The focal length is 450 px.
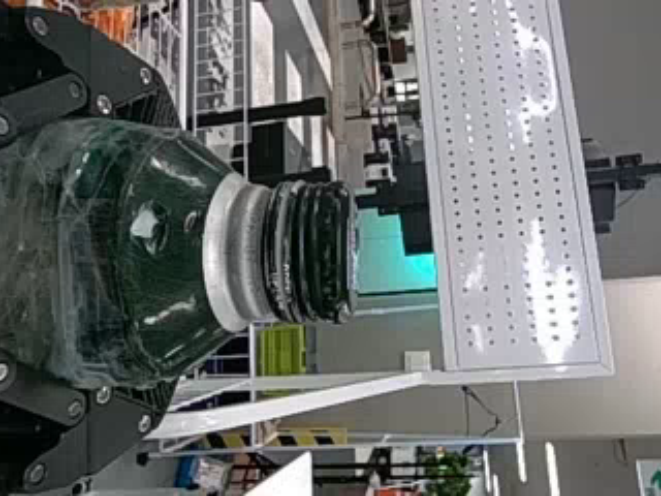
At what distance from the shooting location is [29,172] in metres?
0.10

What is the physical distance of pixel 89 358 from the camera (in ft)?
0.35

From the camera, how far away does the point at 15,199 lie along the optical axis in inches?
4.11

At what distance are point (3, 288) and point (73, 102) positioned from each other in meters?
0.05

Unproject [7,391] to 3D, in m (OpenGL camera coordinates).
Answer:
(-0.071, -0.032, -0.101)

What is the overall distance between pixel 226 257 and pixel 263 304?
0.02 m

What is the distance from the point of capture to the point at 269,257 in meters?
0.12

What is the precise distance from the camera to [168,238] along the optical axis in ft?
0.35

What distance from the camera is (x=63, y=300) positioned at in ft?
0.34

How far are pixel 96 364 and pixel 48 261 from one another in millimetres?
26

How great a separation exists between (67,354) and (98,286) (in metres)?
0.02

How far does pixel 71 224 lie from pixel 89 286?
0.048 feet

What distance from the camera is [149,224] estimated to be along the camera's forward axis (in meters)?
0.11

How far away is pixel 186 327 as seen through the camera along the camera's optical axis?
0.369ft

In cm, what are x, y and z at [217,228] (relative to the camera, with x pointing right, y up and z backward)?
(-2.8, 0.5, -11.4)

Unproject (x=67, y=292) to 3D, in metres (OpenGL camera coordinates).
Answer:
(-0.060, -0.010, -0.104)

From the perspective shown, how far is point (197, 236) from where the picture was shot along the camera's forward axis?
0.363 feet

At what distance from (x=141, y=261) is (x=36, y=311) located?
0.087 ft
